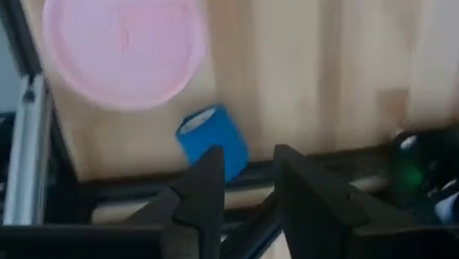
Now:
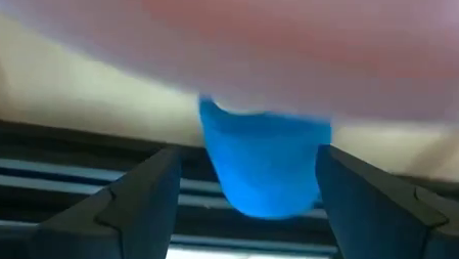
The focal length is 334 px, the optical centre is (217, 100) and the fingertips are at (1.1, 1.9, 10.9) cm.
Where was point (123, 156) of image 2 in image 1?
[159, 179]
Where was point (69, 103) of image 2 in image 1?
[127, 160]
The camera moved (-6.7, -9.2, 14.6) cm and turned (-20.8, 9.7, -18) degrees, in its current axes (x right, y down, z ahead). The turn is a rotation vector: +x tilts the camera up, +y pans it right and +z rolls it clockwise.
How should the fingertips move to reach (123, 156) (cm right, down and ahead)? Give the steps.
Match in image 1: (159, 179)
Lens distortion: small
With the camera's turn undone = (159, 179) rotated by (20.8, -9.7, 18) degrees = (96, 27)
Disparity in y = 27 - 156 = -129 px
Pixels from centre = 27 - 100 = -73 px
Depth = (focal length * move down - pixels from centre * move ahead) / disparity = (334 * (-9.2) - (-73) * 14.6) / (-129) = (-3072.8 - (-1065.8)) / (-129) = -2007 / (-129) = 15.6 cm
Right of the camera = (x - centre x) * depth / focal length = (123 - 217) * 15.6 / 334 = -4.4 cm
Down from the camera = (y - centre y) * depth / focal length = (156 - 100) * 15.6 / 334 = 2.6 cm
Offset = (right, down, depth) - fingertips = (-4.4, 2.6, 15.6) - (1.1, 1.9, 10.9) = (-5.5, 0.7, 4.7) cm
Between the fingers? no
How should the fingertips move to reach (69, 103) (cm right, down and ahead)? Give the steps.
Match in image 1: (127, 160)
Lens distortion: small
With the camera's turn undone = (127, 160) rotated by (20.8, -9.7, 18) degrees = (65, -4)
Disparity in y = -4 - 103 = -107 px
Pixels from centre = -4 - 100 = -104 px
Depth = (focal length * move down - pixels from centre * move ahead) / disparity = (334 * (-9.2) - (-104) * 14.6) / (-107) = (-3072.8 - (-1518.4)) / (-107) = -1554.4 / (-107) = 14.5 cm
Right of the camera = (x - centre x) * depth / focal length = (69 - 217) * 14.5 / 334 = -6.4 cm
Down from the camera = (y - centre y) * depth / focal length = (103 - 100) * 14.5 / 334 = 0.1 cm
Offset = (right, down, depth) - fingertips = (-6.4, 0.1, 14.5) - (1.1, 1.9, 10.9) = (-7.5, -1.8, 3.6) cm
Between the fingers? no
